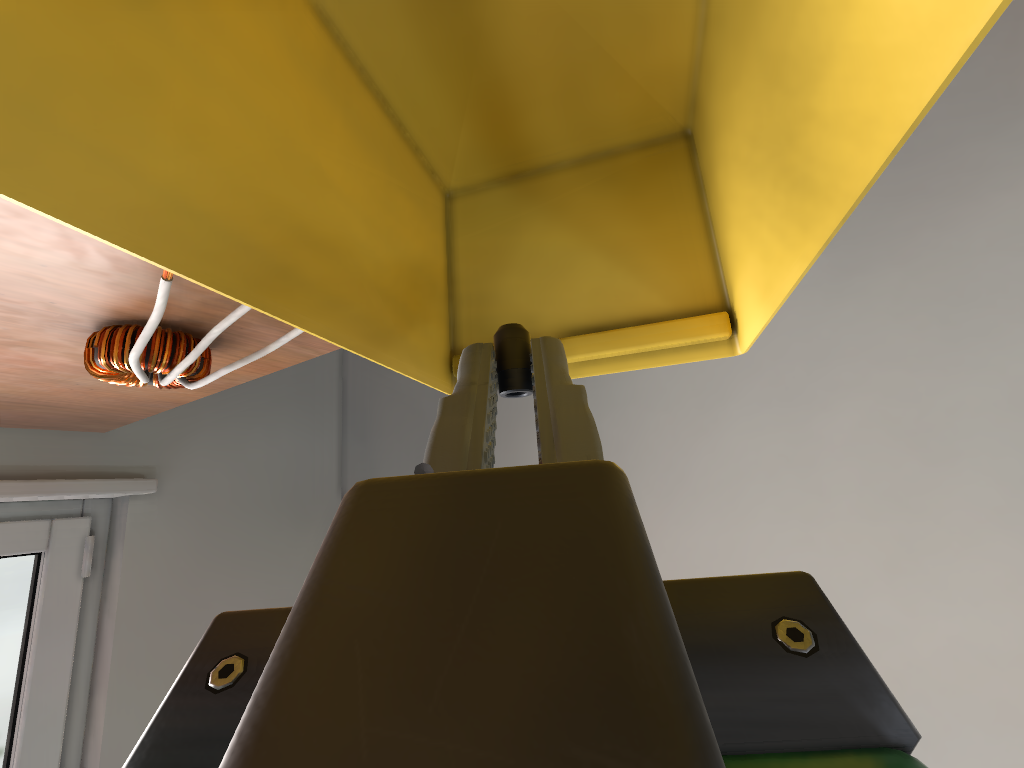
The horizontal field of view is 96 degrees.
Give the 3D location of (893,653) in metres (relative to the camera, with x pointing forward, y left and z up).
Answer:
(0.680, -0.562, -0.397)

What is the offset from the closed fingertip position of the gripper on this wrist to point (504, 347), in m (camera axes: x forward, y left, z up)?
(-0.005, 0.003, 0.004)

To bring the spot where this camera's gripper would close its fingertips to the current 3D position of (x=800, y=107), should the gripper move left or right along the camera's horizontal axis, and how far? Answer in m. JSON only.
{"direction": "right", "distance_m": 0.070}

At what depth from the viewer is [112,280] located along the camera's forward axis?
34.9 cm

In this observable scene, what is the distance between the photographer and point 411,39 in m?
0.180

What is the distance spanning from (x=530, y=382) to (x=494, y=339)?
21 millimetres

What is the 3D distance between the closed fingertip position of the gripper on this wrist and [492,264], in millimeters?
107

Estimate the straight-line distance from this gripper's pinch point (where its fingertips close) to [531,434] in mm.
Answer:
916

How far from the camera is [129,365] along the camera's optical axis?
0.415m

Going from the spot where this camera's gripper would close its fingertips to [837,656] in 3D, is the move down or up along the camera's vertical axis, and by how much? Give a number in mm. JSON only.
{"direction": "down", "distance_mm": 38}

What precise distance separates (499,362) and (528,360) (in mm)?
10

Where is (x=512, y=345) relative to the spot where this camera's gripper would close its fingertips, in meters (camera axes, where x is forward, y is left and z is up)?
(-0.006, 0.000, 0.005)

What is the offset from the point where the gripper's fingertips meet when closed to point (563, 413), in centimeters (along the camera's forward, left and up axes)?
(-5.2, -1.2, -1.6)

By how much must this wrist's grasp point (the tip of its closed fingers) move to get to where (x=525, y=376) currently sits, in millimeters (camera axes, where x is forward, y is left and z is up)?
(-7, -4, -6)

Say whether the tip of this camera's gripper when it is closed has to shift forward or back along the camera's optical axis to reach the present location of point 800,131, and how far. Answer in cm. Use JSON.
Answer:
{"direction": "back", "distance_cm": 5.3}

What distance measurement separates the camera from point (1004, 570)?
2.072 ft

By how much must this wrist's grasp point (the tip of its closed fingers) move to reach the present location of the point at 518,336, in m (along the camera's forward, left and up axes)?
(-0.004, -0.002, 0.008)

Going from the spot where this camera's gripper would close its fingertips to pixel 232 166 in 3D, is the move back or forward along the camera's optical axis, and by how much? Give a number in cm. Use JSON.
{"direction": "back", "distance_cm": 4.6}

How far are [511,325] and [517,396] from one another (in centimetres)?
2.6

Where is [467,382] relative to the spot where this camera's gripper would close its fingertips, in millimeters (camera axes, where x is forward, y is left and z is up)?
(-31, 14, -8)
